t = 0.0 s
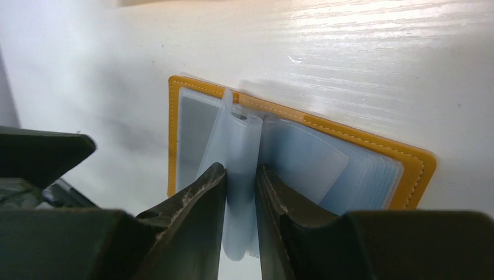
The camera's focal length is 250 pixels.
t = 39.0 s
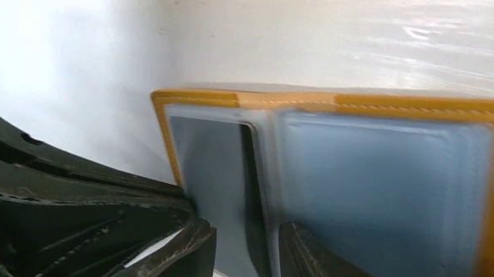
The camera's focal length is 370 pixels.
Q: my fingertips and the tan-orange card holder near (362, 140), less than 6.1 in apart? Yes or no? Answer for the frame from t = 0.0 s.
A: Yes.
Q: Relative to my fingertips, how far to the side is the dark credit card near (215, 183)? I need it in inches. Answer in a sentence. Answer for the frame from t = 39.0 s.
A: With respect to the gripper tips, the lateral displacement of the dark credit card near (215, 183) is 0.6 in left.
